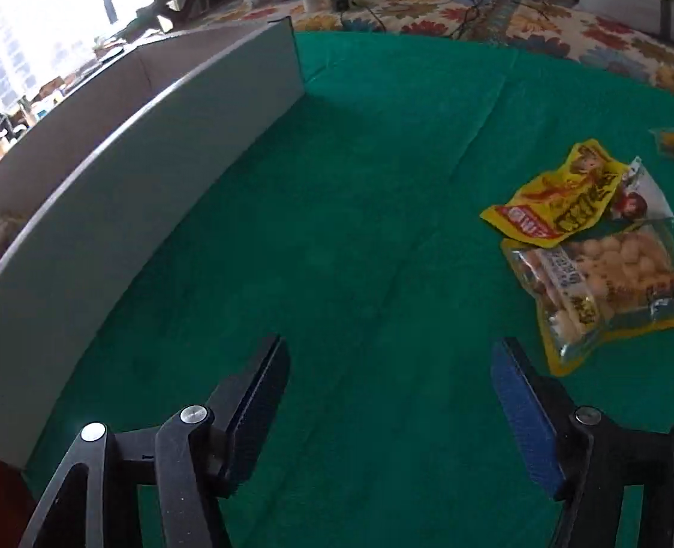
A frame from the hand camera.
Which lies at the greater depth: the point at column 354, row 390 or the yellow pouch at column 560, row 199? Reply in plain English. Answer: I think the yellow pouch at column 560, row 199.
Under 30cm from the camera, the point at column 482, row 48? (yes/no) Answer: no
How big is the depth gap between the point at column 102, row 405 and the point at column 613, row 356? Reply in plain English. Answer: Something like 5.0cm.
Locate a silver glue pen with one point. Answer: I don't see the silver glue pen anywhere in the frame.
